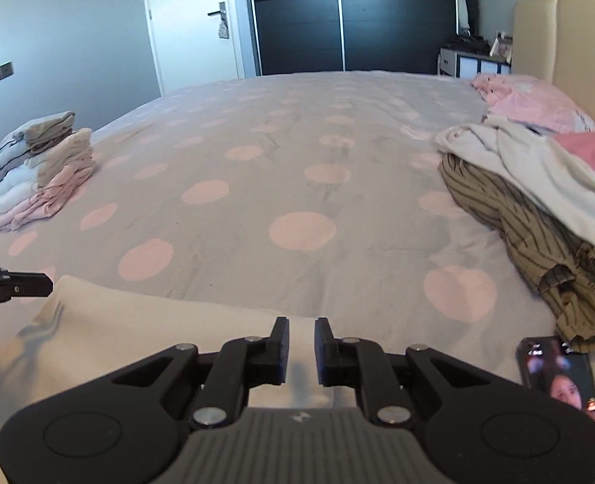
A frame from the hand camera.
Find the distance between the surface at (108, 238) and the surface at (385, 432).
1. 42.8 cm
2. 95.0 cm
3. 63.8 cm
1.
Would the surface at (128, 227) be farther from the viewpoint than the surface at (160, 179)?
1. Yes
2. No
2.
What depth would a depth sensor at the camera report for the surface at (142, 101)?
1. 381.5 cm
2. 145.8 cm
3. 235.8 cm
4. 617.3 cm
3.
Report the point-to-point distance between the surface at (140, 81) and the surface at (142, 101).
1. 18.9 cm
2. 9.3 cm
1.
Which one is deeper in the image, the surface at (140, 81) or the surface at (234, 199)?
1. the surface at (234, 199)
2. the surface at (140, 81)
2.
Report the depth value at the surface at (385, 432).
1. 13.8 cm
2. 2.9 cm
3. 4.9 cm
4. 8.2 cm
3.
what depth is the surface at (108, 238) at
1. 14.8 cm
2. 37.4 cm
3. 23.5 cm
4. 9.3 cm
2.
